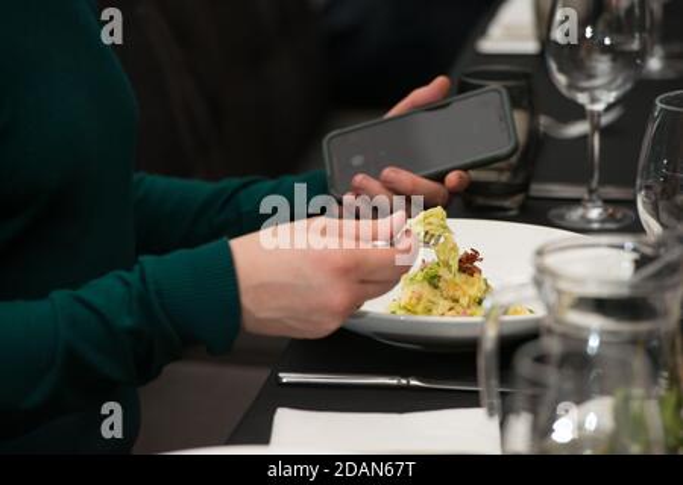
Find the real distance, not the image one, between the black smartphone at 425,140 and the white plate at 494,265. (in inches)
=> 7.1 inches
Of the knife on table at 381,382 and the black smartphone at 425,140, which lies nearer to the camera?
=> the knife on table
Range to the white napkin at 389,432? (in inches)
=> 49.6 inches
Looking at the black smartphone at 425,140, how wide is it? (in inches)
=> 2.5 inches
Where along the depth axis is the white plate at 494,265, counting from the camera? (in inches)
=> 60.1 inches
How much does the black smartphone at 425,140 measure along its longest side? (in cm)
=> 17.3 centimeters
